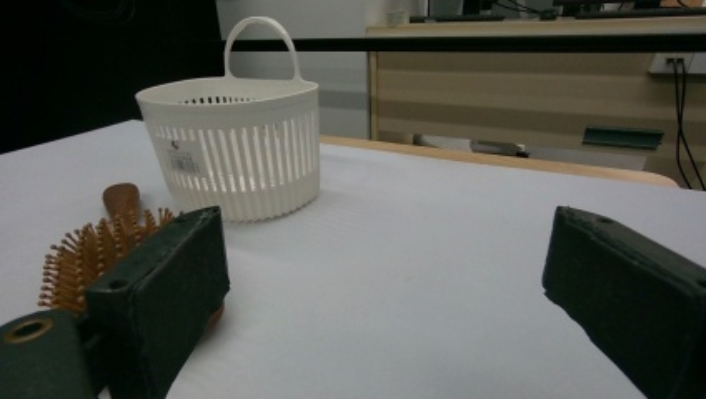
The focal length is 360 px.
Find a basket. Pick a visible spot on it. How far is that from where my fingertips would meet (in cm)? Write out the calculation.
Where the fingertips would meet: pixel (380, 220), depth: about 11.2 cm
Basket: pixel (232, 125), depth: about 25.9 cm
Forward = object depth - fingertip depth = 25.9 - 11.2 = 14.7 cm
Right of the fingertips: about -9.5 cm
Down from the fingertips: about -5.9 cm
Total distance = sqrt(forward^2 + right^2 + down^2) = sqrt(14.7^2 + (-9.5)^2 + (-5.9)^2) = 18.5 cm
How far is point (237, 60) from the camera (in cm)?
169.1
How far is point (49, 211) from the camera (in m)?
0.34
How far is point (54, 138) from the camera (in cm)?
127.2
